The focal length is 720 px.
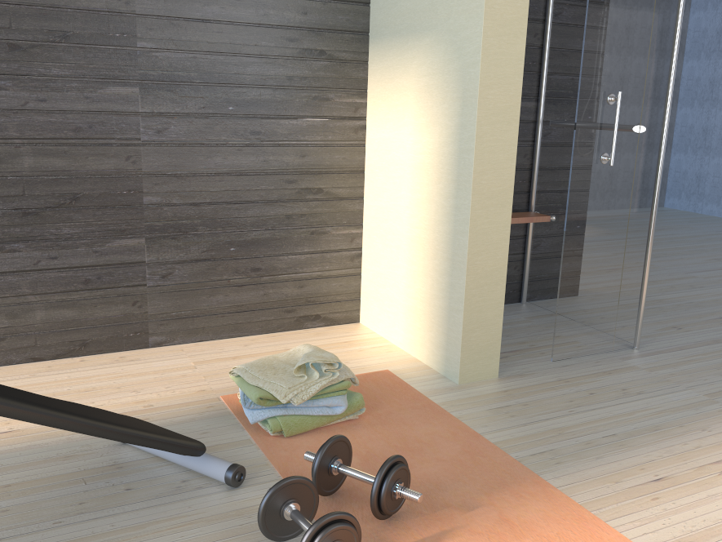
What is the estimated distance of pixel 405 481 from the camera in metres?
1.95

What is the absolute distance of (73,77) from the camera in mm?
2825

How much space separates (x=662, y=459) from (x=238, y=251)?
1935mm

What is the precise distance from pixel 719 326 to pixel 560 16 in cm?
181

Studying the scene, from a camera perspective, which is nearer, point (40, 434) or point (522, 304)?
point (40, 434)

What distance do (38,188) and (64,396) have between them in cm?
82

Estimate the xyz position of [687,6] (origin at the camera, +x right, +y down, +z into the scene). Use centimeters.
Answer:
(351, -285, 777)

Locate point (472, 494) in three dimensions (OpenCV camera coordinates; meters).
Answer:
(0.32, 0.65, 2.09)

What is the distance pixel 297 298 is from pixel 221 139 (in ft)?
2.73

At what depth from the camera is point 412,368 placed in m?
3.05

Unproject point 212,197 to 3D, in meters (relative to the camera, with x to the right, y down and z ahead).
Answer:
(-0.65, -0.32, 3.17)

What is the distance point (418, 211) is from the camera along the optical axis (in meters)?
3.06

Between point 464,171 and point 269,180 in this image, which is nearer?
point 464,171

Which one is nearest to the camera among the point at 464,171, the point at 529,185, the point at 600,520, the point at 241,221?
the point at 600,520

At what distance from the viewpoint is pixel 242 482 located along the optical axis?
2097 mm

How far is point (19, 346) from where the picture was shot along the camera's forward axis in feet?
9.68

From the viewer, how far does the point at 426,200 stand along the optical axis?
9.86ft

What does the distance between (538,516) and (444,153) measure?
4.74 ft

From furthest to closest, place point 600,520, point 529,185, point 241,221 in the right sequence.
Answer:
point 529,185
point 241,221
point 600,520

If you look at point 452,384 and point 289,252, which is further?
point 289,252

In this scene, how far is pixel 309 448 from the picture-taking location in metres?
2.33

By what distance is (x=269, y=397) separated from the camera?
2.39m

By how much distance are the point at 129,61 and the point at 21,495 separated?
5.59ft
